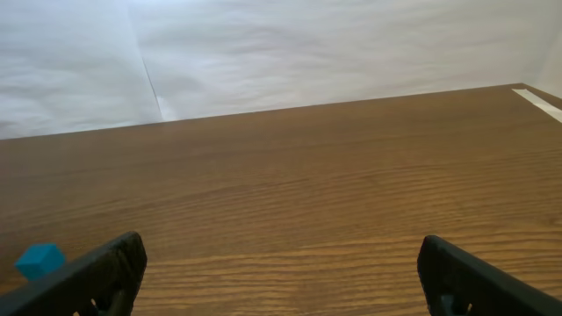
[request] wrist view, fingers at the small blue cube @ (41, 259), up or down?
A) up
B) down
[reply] B) down
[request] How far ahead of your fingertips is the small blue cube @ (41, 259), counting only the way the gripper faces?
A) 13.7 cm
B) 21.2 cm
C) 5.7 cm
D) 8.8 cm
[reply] A) 13.7 cm
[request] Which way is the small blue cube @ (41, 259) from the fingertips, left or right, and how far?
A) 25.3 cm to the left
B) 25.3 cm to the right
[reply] A) 25.3 cm to the left
